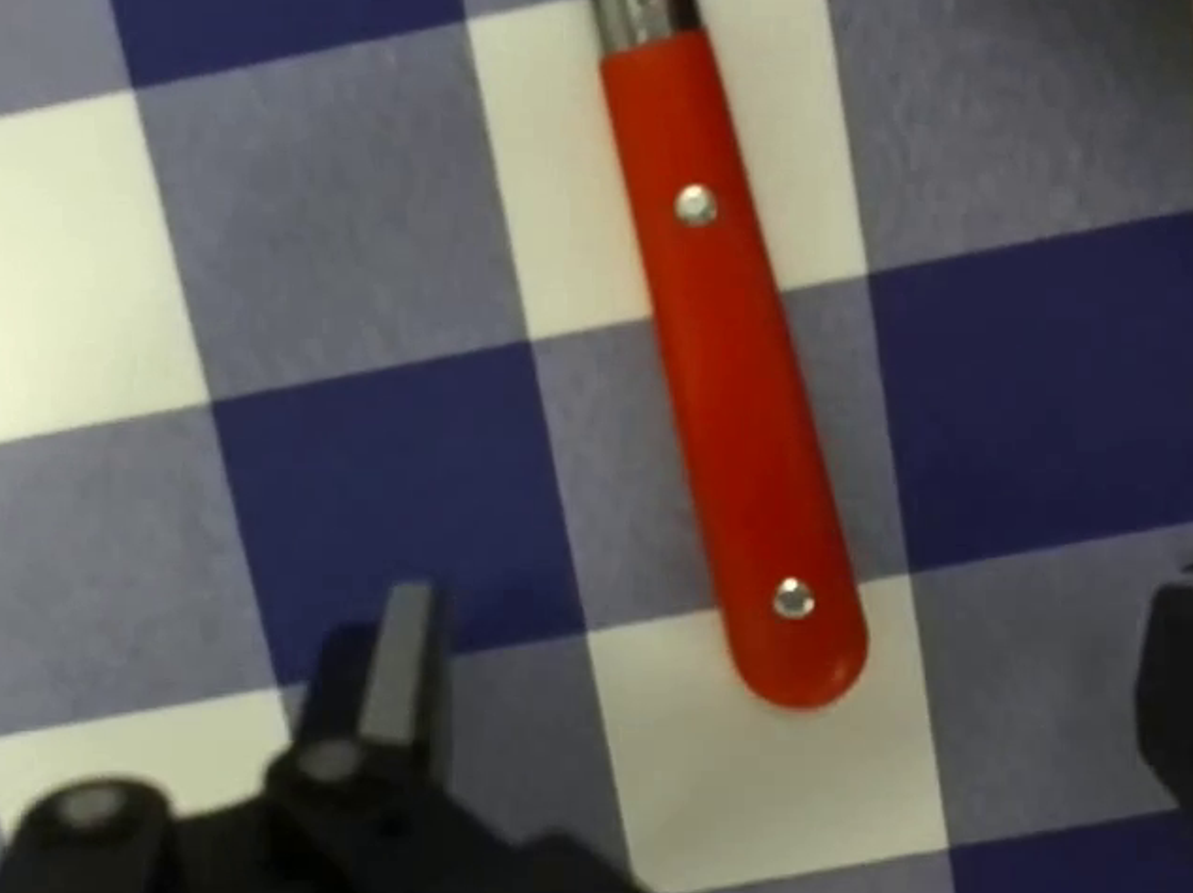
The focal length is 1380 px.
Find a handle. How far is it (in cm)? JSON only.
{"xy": [764, 500], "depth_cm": 17.6}
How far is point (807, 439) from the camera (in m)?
0.177
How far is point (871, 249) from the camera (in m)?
0.177
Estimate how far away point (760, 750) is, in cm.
19.2
